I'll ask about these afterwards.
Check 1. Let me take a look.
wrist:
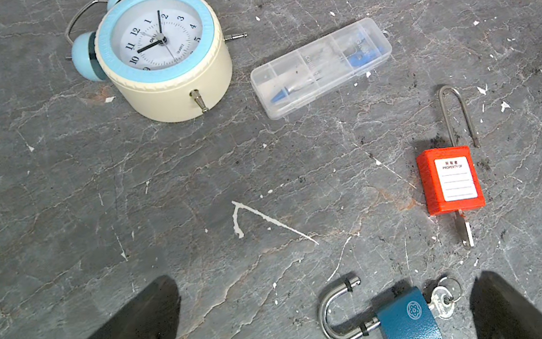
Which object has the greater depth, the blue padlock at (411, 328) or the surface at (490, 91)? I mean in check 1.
The surface at (490, 91)
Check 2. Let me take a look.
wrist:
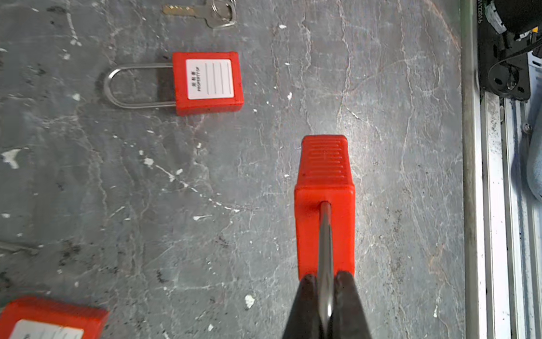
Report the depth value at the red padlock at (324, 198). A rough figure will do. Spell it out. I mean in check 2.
Four inches
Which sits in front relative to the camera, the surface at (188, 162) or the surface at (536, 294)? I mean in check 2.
The surface at (188, 162)
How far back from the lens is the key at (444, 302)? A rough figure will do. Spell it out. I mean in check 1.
Nine inches
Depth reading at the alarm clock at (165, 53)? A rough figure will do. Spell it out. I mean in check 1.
Nine inches
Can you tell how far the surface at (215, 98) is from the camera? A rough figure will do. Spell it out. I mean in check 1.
Ten inches
